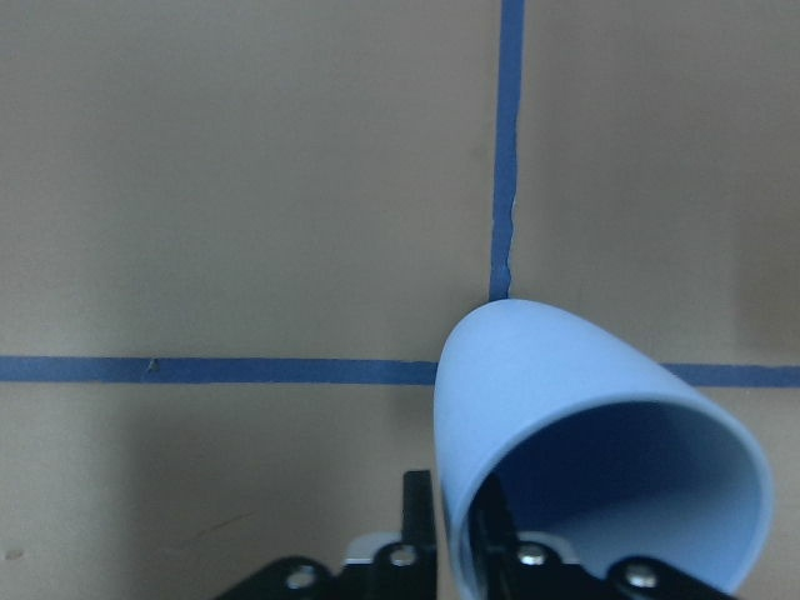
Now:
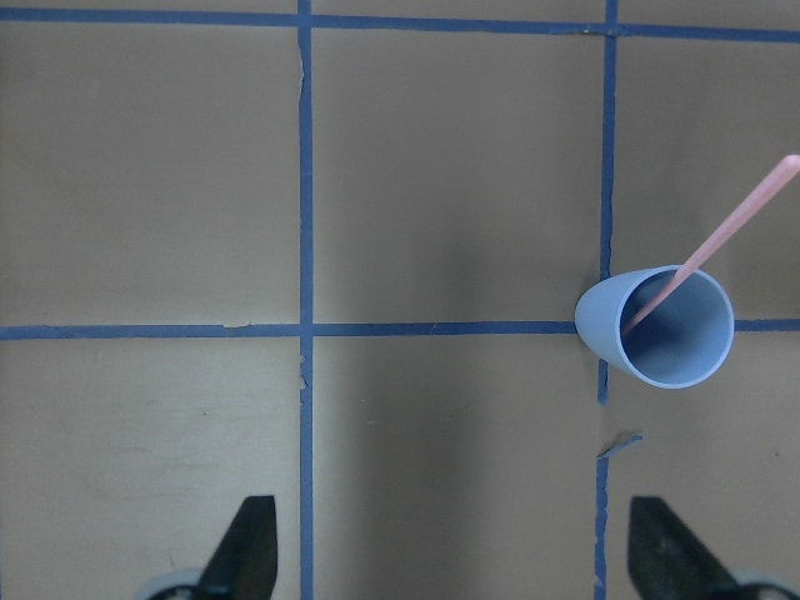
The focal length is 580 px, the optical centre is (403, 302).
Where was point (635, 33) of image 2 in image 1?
out of view
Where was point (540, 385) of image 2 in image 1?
[370, 487]
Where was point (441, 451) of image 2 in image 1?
out of view
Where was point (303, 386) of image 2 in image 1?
out of view
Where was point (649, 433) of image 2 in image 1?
hidden
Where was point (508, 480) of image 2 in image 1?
out of view
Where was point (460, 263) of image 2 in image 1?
[211, 240]
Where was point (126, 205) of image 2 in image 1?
out of view
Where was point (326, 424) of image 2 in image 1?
out of view
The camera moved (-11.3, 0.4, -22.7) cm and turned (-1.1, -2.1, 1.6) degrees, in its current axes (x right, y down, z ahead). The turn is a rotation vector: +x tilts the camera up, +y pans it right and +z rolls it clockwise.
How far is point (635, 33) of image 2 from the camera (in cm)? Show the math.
Same point in image 1: out of view, so can't triangulate
Depth: about 46.0 cm
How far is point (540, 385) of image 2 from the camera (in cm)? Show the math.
Same point in image 1: (370, 487)
Lens distortion: small
With the camera's turn undone = (370, 487) rotated by (1.1, 2.1, -1.6) degrees = (396, 475)
Parallax in x = 396 - 540 = -144 px
Pixels from centre = 396 - 403 = -7 px
Depth = (focal length * move right - pixels from centre * move ahead) / parallax = (580 * (-11.3) - (-7) * (-22.7)) / (-144) = (-6554 - 158.9) / (-144) = -6712.9 / (-144) = 46.6 cm
